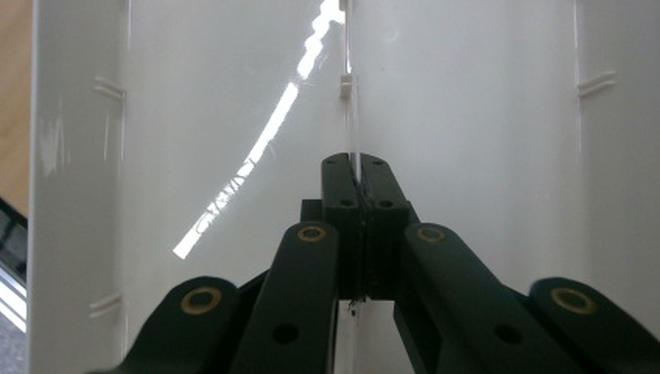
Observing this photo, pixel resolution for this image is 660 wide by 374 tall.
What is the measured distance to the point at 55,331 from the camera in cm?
14.1

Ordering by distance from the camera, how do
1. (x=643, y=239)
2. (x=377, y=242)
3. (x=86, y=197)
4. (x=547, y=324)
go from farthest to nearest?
1. (x=86, y=197)
2. (x=643, y=239)
3. (x=377, y=242)
4. (x=547, y=324)

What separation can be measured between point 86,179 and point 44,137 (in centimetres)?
3.4

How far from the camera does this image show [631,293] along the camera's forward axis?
5.69 inches

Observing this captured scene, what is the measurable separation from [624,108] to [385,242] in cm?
13.7

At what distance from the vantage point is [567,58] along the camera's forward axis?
17.1 cm

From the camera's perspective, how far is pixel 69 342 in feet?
0.50

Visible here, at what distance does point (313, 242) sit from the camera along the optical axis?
78 mm

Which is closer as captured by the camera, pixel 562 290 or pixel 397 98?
pixel 562 290

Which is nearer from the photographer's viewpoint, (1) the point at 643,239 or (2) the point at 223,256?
(1) the point at 643,239

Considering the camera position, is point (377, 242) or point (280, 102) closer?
point (377, 242)

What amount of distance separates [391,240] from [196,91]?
0.477 feet

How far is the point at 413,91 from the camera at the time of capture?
0.574 feet

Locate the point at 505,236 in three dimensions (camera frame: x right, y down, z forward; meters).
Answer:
(0.089, 0.025, 0.171)

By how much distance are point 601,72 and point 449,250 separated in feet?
0.49

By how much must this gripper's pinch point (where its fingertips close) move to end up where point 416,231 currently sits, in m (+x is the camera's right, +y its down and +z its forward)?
(0.012, 0.003, -0.031)

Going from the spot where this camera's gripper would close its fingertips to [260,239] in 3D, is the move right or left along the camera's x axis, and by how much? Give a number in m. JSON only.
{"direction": "left", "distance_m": 0.046}

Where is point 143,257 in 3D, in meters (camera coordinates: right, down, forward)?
(-0.101, 0.038, 0.182)

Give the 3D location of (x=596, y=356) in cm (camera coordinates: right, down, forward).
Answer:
(4.0, 2.6, 5.1)

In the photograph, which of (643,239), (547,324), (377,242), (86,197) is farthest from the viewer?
(86,197)

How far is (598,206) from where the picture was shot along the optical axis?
0.534ft

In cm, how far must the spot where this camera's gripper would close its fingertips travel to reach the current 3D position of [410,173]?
7.0

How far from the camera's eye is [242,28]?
182 millimetres

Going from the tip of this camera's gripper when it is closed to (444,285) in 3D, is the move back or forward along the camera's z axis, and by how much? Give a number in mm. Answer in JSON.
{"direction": "back", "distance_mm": 50}

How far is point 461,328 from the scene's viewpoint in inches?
2.14

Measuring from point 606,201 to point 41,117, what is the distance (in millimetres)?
248

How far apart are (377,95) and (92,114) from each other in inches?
5.65
